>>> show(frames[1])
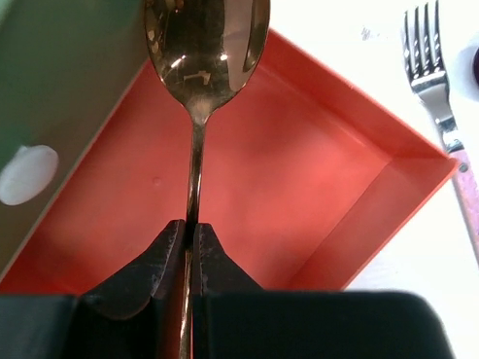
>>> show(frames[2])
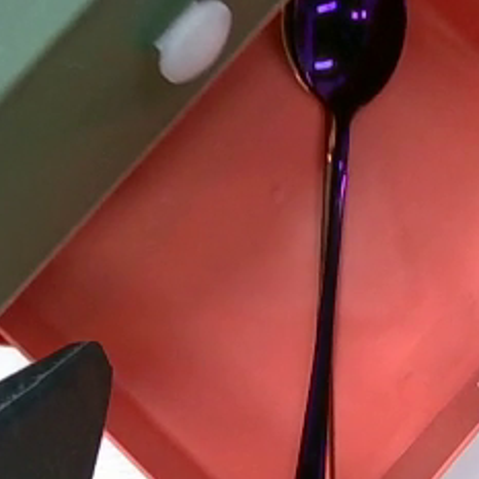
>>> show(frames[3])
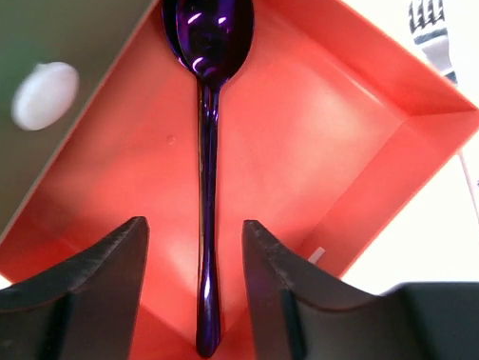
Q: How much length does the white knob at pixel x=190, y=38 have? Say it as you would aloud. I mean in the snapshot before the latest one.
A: two centimetres
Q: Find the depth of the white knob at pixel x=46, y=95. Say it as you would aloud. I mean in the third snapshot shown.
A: ten centimetres
